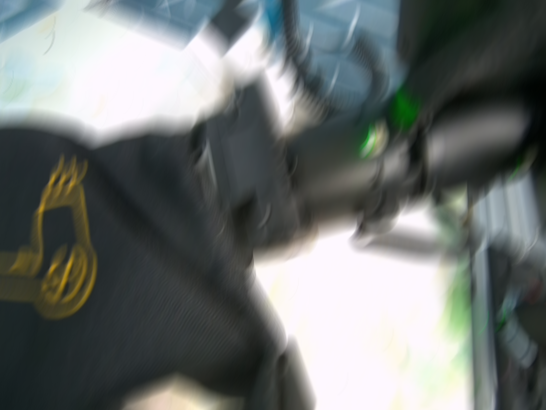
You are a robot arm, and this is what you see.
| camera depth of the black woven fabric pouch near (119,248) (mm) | 110 |
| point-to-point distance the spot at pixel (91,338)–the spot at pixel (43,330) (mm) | 29 |
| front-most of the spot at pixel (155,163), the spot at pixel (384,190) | spot at pixel (384,190) |
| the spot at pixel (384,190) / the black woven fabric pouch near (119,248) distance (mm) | 123 |
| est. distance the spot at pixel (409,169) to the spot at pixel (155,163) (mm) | 119 |
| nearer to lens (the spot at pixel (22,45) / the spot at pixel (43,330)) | spot at pixel (43,330) |
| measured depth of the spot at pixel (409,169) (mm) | 93 |
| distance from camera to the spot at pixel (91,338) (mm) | 100 |
